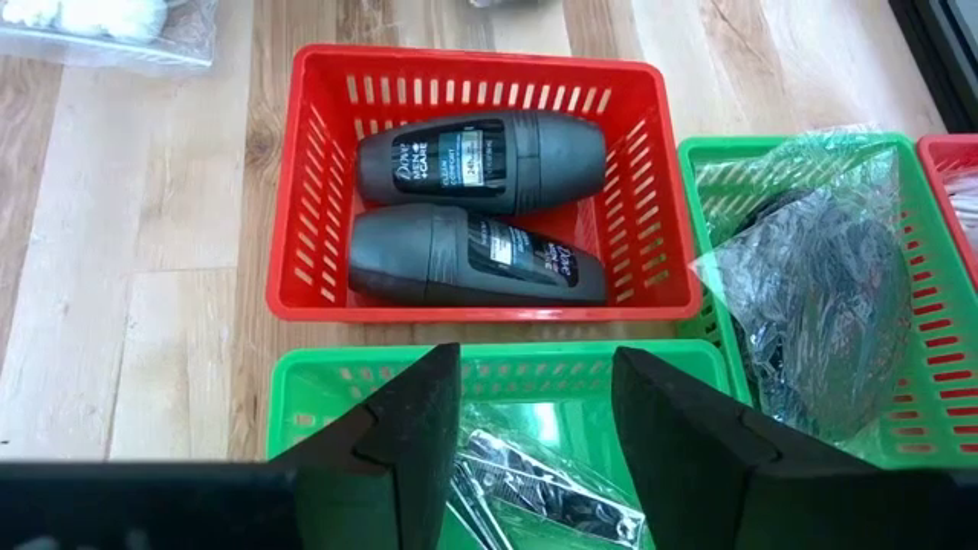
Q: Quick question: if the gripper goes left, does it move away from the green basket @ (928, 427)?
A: Yes
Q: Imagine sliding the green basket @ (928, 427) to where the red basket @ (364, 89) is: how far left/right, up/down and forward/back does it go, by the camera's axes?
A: Left: 24.1 centimetres, up: 14.5 centimetres, forward: 0.4 centimetres
